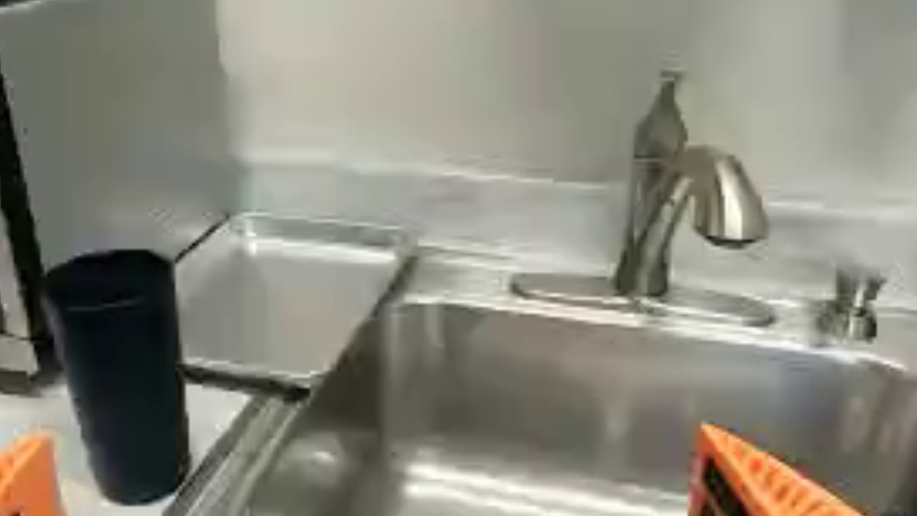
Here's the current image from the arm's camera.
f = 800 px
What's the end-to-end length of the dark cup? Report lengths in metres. It's 0.178 m long.
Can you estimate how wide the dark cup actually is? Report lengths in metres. Looks like 0.075 m.
